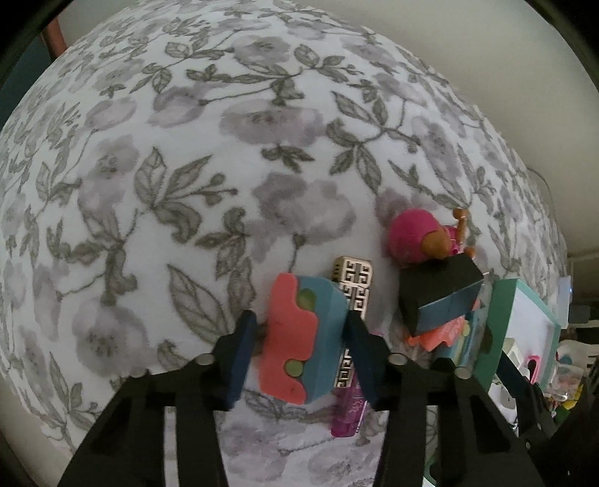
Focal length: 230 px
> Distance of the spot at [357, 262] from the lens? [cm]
I'd say 13.1 cm.
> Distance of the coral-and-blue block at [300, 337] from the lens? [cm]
The coral-and-blue block at [300, 337] sits about 11.0 cm away.
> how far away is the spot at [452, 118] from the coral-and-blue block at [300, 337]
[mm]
Estimated: 296 mm.
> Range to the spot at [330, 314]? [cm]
Estimated at 10.8 cm.
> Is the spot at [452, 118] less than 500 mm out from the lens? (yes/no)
yes
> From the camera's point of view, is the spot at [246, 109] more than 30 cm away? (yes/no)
no
